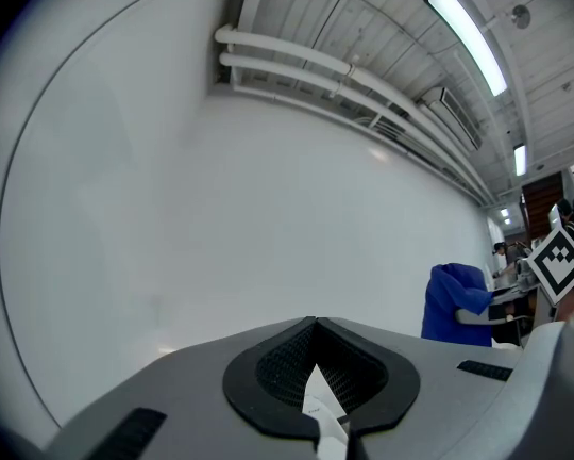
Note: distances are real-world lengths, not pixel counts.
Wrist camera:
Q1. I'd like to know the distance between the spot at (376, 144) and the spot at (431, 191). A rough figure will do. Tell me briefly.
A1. Looks like 1.0 m.

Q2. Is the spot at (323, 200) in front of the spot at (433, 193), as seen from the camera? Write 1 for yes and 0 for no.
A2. 1

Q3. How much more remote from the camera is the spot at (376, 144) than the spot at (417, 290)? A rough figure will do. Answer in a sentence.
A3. I'd say 0.3 m.

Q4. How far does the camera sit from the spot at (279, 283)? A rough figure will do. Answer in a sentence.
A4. I'd estimate 0.9 m.

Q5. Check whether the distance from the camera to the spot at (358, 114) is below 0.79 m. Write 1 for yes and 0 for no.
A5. 0

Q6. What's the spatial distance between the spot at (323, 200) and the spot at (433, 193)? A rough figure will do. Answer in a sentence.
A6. It comes to 1.7 m.

